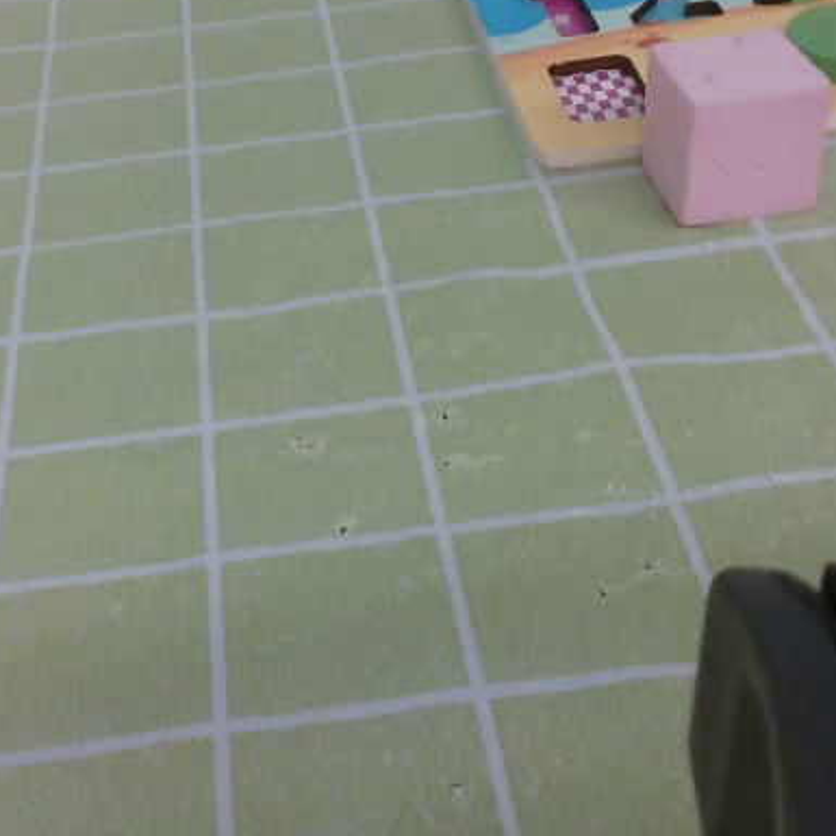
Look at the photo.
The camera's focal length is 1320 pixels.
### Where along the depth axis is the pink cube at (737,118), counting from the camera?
Roughly 12.9 inches from the viewpoint.

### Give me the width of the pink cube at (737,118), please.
Something like 1.8 inches.

